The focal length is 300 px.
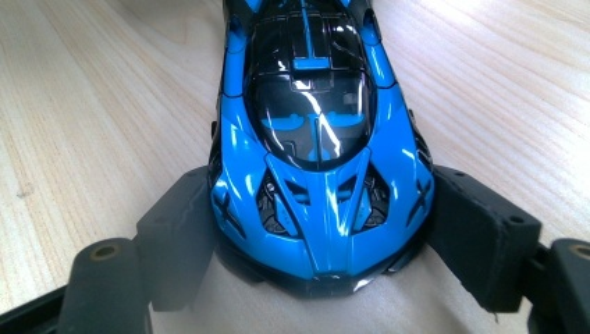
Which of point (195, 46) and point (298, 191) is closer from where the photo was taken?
point (298, 191)

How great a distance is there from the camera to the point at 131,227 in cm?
10.5

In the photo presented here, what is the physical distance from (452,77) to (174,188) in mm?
131

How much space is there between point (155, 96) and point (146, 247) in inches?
3.71

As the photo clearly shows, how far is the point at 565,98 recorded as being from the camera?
13.4 cm

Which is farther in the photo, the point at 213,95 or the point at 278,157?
the point at 213,95

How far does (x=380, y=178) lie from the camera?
89 millimetres

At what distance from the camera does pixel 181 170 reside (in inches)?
4.60

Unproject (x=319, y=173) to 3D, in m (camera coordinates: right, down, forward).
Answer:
(0.007, 0.002, 0.089)

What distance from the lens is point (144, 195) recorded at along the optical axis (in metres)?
0.11

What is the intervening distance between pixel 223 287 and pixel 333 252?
1.51 inches

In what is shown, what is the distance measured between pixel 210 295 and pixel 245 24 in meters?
0.09

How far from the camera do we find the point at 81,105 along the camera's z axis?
13.4cm

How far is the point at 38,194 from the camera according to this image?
112 mm

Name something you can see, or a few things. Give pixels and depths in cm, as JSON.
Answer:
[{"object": "blue toy car", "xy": [320, 139], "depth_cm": 8.7}]

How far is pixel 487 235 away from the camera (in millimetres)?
65

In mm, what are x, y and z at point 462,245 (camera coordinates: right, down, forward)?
(41, 19, 73)

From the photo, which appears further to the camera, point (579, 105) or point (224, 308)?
point (579, 105)
